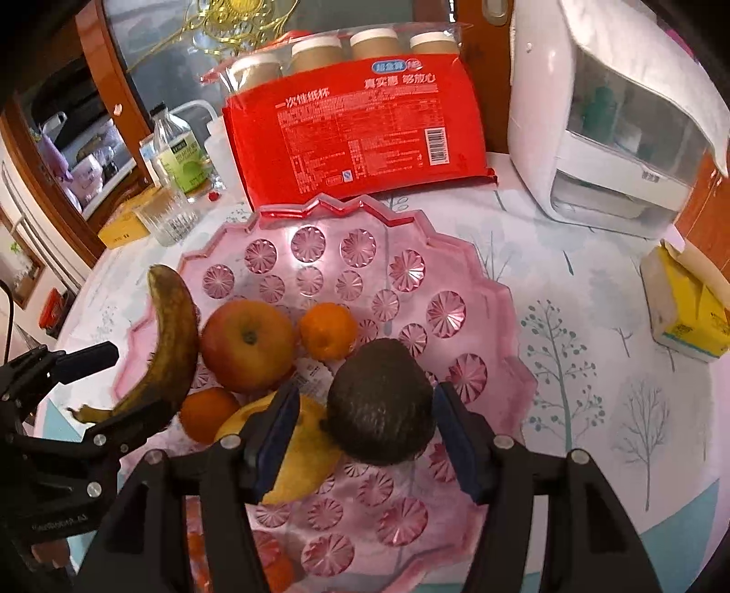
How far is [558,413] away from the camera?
159 millimetres

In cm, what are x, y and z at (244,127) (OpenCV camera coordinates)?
(-12.5, -19.1, 21.9)

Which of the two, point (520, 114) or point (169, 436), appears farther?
point (520, 114)

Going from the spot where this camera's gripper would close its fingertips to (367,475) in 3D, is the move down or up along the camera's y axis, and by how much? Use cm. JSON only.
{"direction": "down", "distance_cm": 6.0}

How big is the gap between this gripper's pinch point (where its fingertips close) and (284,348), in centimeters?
6.8

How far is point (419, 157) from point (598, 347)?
0.833 feet

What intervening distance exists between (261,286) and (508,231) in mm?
247

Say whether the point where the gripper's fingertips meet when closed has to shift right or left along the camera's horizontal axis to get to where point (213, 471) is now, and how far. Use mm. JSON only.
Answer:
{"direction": "left", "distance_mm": 43}

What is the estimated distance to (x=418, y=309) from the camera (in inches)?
7.24

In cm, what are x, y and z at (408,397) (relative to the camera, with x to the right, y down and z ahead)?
(2.0, 3.9, 12.4)

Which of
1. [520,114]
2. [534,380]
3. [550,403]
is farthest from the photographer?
[520,114]

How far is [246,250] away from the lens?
8.57 inches

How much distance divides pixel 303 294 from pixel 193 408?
0.409 feet

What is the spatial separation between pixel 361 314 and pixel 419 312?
48 mm

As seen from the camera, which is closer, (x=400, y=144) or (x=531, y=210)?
(x=400, y=144)

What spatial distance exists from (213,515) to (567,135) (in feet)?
1.039

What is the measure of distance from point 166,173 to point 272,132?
0.324 meters

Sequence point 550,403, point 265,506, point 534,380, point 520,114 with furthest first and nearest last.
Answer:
point 520,114
point 550,403
point 265,506
point 534,380

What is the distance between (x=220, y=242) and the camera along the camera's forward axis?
211 mm

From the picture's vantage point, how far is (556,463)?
62mm

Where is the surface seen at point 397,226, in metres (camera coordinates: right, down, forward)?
(0.022, -0.061, 0.188)

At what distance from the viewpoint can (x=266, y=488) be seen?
6.5 centimetres

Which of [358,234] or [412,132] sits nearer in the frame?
[358,234]

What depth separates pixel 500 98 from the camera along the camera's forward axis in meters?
0.273

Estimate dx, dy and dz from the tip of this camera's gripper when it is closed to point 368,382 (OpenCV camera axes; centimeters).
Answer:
(0.0, -0.4, 0.1)

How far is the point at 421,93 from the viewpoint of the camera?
213mm

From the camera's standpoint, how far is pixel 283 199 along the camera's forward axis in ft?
0.889
